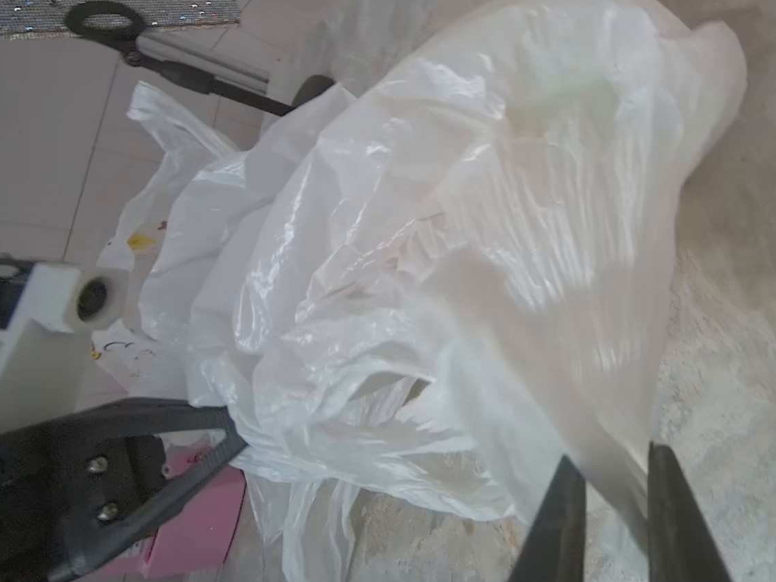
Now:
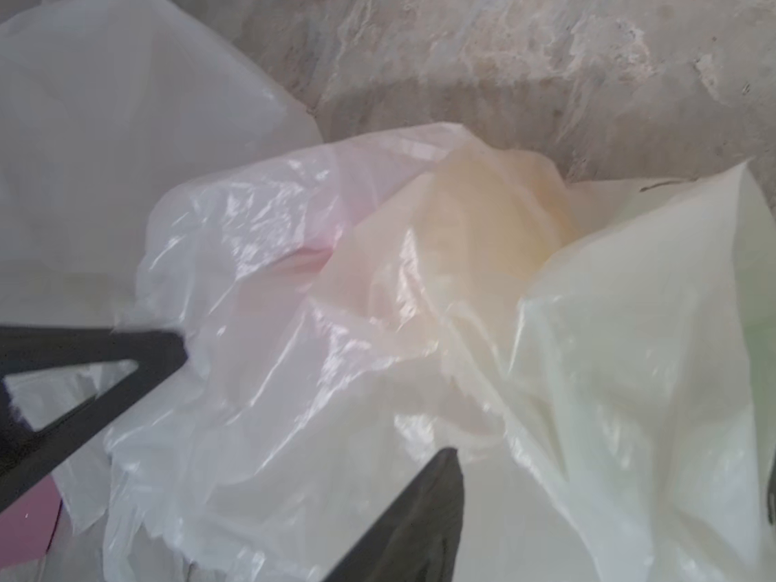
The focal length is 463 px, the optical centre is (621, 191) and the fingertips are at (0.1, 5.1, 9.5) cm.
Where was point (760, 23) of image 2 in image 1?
[769, 56]
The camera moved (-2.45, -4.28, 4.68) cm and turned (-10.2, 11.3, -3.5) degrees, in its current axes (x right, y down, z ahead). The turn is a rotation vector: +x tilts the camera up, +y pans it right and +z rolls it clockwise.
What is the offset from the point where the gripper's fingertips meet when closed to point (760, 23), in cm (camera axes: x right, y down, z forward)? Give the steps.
In image 1: (769, 56)
Lens distortion: small
Without the rotation = (769, 56) rotated by (10.2, -11.3, 3.5) degrees = (690, -24)
Parallax in x = 690 − 760 = -70 px
Pixels from centre = 690 − 621 = 69 px
Depth = (focal length × move right − pixels from centre × move ahead) / parallax = (463 × (-2.45) − 69 × 4.68) / (-70) = (-1134.35 − 322.92) / (-70) = -1457.27 / (-70) = 20.8 cm
Right of the camera ≈ 6.2 cm
Down from the camera ≈ -7.0 cm
From the fingertips = (right, down, depth) − fingertips = (6.2, -7.0, 20.8) − (0.1, 5.1, 9.5) = (6.1, -12.1, 11.3) cm
Between the fingers? no
